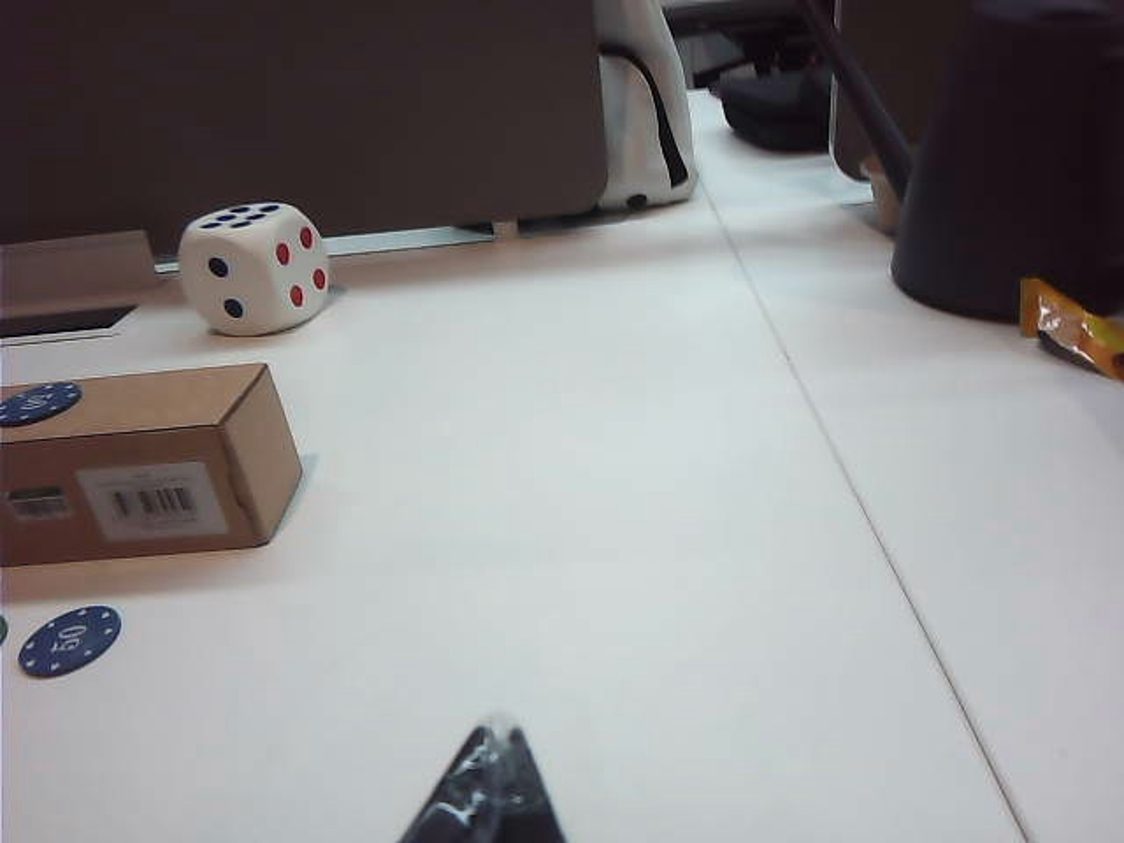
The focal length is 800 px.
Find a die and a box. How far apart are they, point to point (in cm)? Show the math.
Die: pixel (255, 267), depth: about 58.5 cm
Box: pixel (165, 461), depth: about 35.9 cm
Gap in the image plane: about 13.8 cm
Depth gap = 58.5 - 35.9 = 22.6 cm
Distance = sqrt(gap in the image plane^2 + depth gap^2) = sqrt(13.8^2 + 22.6^2) = 26.5 cm
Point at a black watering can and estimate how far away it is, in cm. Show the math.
Position in the image: (1012, 188)
Edges: (962, 36), (962, 313)
Apparent size = 313 - 36 = 277 px
True size: about 17.0 cm
Distance from the camera = focal length * true size / apparent size = 800 * 17.0 / 277 = 49.1 cm
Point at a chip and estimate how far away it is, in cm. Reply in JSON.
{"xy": [64, 645], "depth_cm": 33.3}
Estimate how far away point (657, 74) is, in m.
0.747
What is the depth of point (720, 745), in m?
0.263
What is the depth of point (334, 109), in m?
0.699
